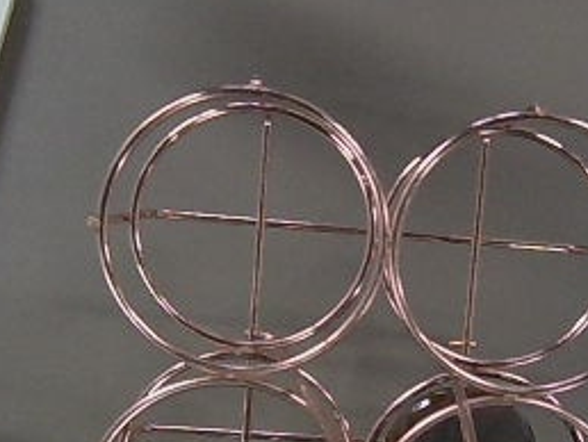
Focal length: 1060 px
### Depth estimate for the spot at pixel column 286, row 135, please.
Roughly 54.6 centimetres.

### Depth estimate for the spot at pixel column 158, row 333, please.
Roughly 50.2 centimetres.

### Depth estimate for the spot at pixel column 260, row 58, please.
Roughly 56.0 centimetres.

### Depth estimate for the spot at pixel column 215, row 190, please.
Roughly 53.5 centimetres.

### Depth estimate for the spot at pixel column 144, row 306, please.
Roughly 51.3 centimetres.

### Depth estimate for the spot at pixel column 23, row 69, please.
Roughly 55.2 centimetres.

